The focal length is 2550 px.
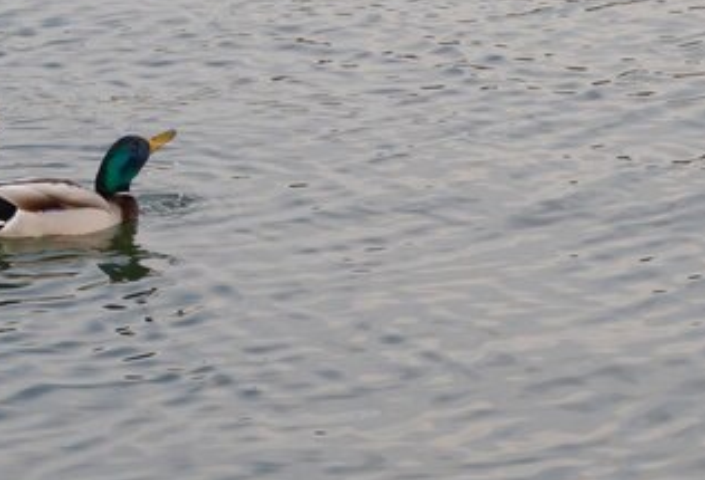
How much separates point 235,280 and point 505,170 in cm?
370

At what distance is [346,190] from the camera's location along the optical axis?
23.6 meters

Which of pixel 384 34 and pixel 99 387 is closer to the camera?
pixel 99 387

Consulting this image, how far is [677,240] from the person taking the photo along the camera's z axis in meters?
21.9

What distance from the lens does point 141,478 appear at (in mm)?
16982

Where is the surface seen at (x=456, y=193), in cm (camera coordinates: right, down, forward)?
(95, -43, 2337)

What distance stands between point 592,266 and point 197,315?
3.32 metres

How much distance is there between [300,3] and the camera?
100 feet

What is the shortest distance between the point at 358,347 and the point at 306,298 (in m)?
1.32

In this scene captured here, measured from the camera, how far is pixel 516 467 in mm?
17038

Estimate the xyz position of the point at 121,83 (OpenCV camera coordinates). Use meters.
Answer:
(-2.51, -1.70, 27.73)

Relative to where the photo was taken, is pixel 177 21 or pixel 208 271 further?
pixel 177 21

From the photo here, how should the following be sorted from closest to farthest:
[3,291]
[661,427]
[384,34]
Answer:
[661,427] < [3,291] < [384,34]

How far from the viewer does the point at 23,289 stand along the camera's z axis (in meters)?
21.8

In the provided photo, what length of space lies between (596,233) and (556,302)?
191 centimetres

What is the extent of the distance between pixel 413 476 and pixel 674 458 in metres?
1.76

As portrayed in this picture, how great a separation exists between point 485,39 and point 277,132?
3909 mm

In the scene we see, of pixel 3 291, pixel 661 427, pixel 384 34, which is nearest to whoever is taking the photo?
pixel 661 427

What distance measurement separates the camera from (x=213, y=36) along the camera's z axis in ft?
96.5

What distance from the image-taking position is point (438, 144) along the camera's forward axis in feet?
81.6

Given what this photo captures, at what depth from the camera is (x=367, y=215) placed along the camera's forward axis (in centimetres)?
2284

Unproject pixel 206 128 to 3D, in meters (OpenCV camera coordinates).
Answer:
(-1.49, -1.14, 26.04)

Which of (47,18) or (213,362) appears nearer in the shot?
(213,362)
